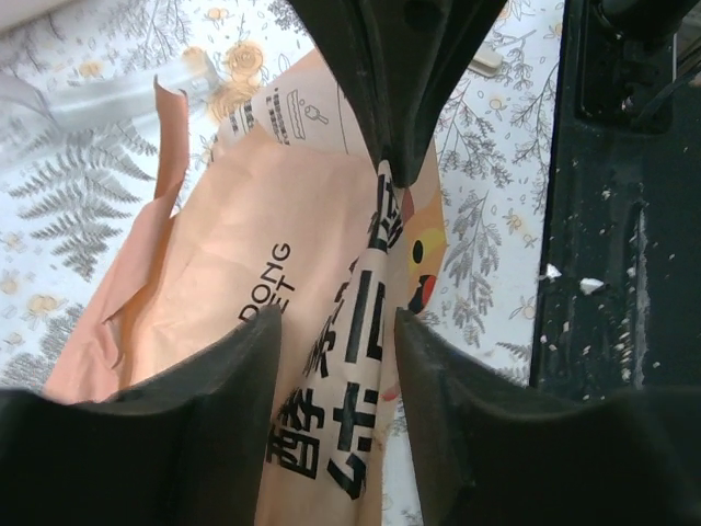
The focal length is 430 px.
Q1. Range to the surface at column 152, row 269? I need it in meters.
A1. 0.155 m

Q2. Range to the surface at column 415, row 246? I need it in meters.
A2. 0.184 m

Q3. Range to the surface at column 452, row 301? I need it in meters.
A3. 0.286 m

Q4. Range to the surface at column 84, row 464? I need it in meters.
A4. 0.043 m

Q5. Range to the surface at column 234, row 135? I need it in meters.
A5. 0.198 m

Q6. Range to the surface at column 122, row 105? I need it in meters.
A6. 0.295 m

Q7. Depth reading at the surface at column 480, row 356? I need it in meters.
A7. 0.277 m

